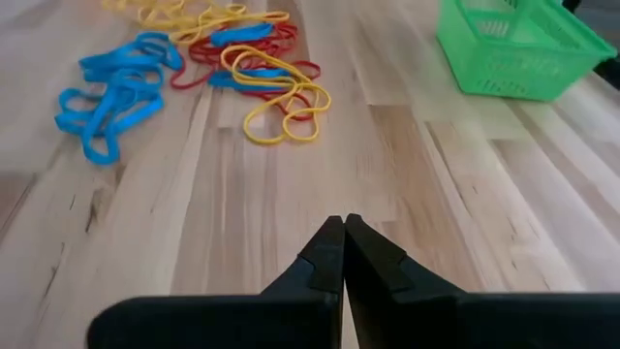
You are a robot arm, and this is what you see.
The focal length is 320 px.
Looking through the camera, the point at 248,46 is about 305mm away.
Going straight from the point at 416,277 to the point at 53,25 covers 420mm.
Of the point at 416,277 and the point at 487,122, the lower depth value goes to the point at 416,277.
Measured from the camera, the farther of the point at 305,28 and the point at 390,81 is the point at 305,28.
Seen from the camera, the point at 53,25 lies at a depth of 317mm.
The point at 430,47 has a depth from the camera of 357mm.
